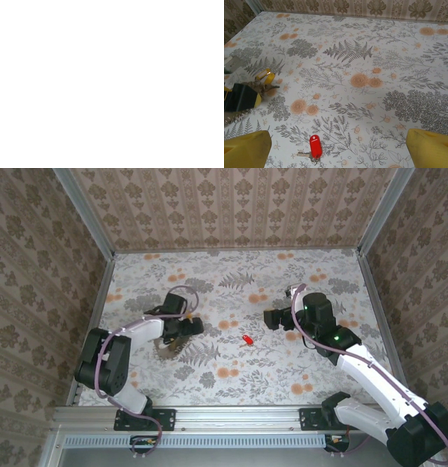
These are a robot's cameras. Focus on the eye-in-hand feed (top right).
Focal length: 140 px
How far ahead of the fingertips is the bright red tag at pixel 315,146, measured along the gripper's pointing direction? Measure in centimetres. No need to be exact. 14
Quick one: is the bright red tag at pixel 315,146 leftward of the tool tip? Yes.
